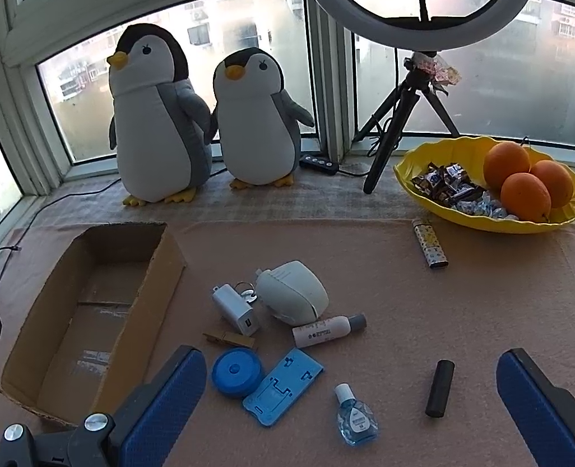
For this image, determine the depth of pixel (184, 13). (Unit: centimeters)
The depth is 48.7 cm.
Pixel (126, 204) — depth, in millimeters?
That's 595 mm.
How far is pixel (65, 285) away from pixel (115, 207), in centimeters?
22.9 cm or so.
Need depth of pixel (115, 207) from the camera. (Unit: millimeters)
Looks like 599 mm.
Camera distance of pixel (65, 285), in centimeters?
About 40.2 cm.
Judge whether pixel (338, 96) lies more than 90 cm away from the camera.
Nope.
